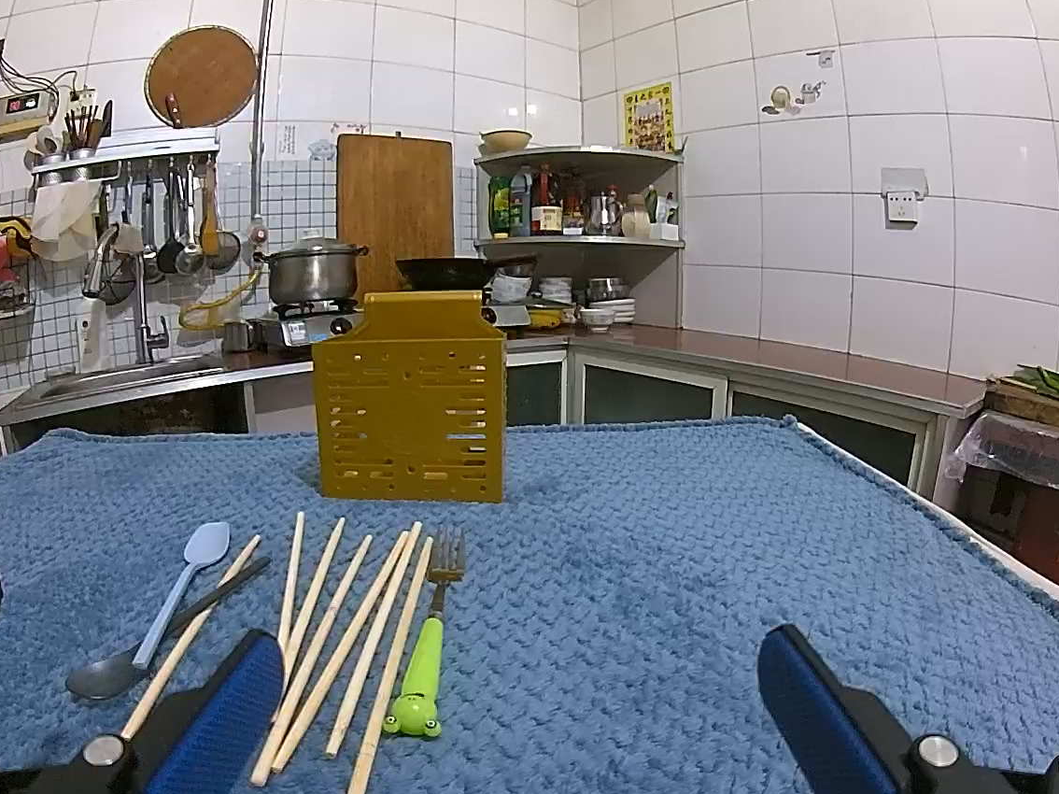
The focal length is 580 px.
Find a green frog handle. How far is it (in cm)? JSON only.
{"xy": [423, 661], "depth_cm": 25.3}
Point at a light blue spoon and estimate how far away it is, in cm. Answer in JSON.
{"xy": [181, 591], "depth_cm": 29.0}
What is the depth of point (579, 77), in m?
2.09
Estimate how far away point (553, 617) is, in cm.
30.4
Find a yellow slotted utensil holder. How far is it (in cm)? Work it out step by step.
Location: (411, 399)
Edge pixels: (315, 396), (504, 396)
Span in the image = 504 − 315 = 189 px
Physical span ≈ 15.2 cm
Depth = focal length × physical span ÷ span in the image = 580 × 15.2 ÷ 189 = 46.6 cm
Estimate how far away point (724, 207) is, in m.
1.73
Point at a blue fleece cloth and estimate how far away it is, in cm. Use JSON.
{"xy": [702, 594], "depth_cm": 32.2}
